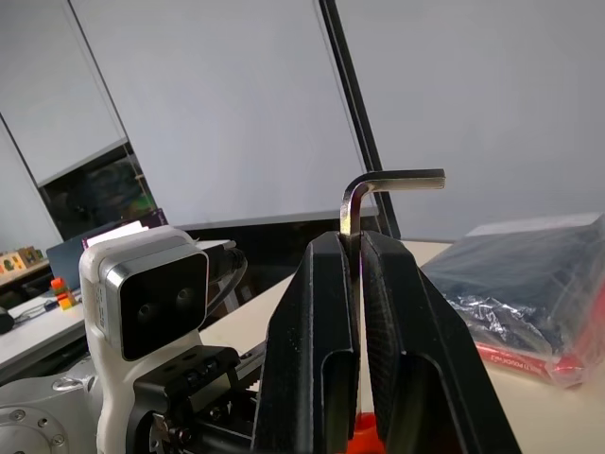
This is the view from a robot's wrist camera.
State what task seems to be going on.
The gripper seems to be moving a hex key, either picking it up or putting it in place.
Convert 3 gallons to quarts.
3 gallons is 12 quarts.
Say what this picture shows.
The picture shows a black two-jaw gripper holding an L-shaped metal hex key in a workspace, with a camera on a white mount to the left and a plastic-wrapped item to the right.
Can you estimate how far the point at (505,272) is from the point @ (377,180)? (Unit: centimetres) Digits only.
34.9
Let me know whether the point at (218,273) is farther from the camera than 11 centimeters. True or false?
True.
Between the point at (183,287) and the point @ (377,180), which is nearer the lens?
point @ (377,180)
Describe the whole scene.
Black gripper jaws hold an L-shaped metal hex key upright over a pale tabletop, with something orange-red just visible below. To the left is another piece of robotic equipment with a white mount and a boxy camera, and to the right lies a dark item in a clear plastic bag with some red at its edge. Large pale grey panels and a cluttered desk fill the background.
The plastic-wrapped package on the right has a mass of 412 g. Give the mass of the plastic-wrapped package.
The plastic-wrapped package has a mass of 412 g.
